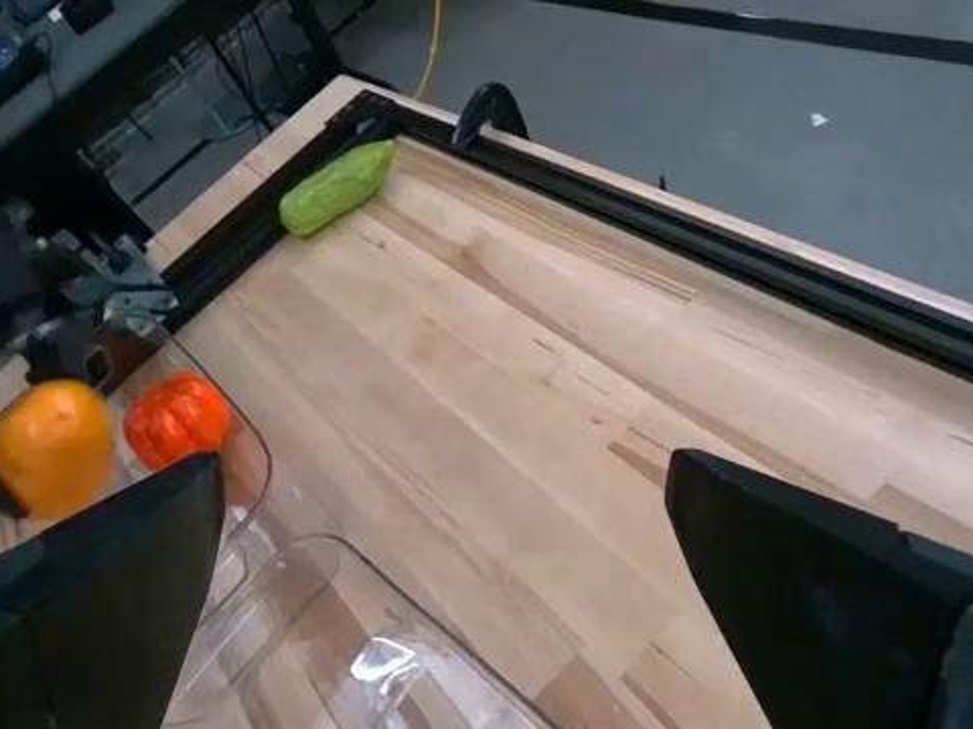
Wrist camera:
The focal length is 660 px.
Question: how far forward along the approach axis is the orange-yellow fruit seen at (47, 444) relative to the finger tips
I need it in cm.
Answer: 21

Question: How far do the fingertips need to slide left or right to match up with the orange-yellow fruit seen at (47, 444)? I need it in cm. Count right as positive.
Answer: -19

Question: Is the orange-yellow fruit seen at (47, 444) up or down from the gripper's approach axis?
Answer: down

